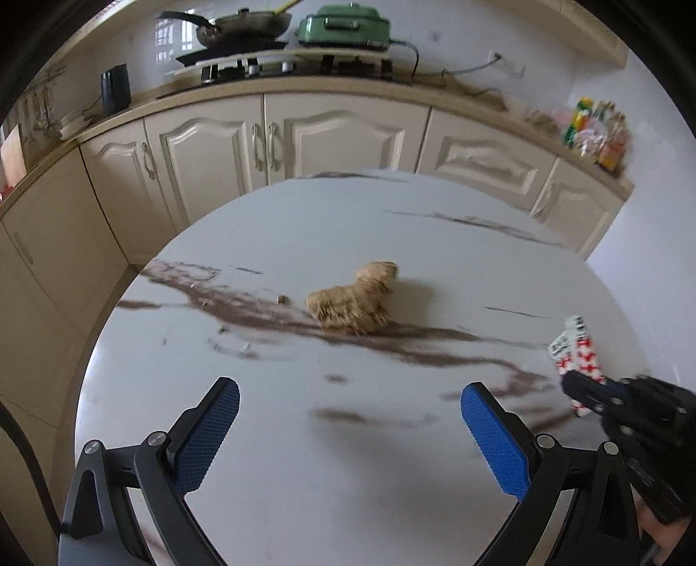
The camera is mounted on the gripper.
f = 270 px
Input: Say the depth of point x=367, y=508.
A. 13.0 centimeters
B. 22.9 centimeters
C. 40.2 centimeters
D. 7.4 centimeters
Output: A
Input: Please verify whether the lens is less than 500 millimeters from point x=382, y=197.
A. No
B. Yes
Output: B
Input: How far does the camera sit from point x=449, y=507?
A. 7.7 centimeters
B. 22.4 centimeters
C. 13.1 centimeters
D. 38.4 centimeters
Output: C
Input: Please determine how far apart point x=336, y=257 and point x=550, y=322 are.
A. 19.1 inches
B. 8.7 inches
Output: B
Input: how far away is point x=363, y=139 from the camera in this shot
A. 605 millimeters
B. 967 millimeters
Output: A
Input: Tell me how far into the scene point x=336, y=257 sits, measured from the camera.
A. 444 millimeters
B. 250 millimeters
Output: B
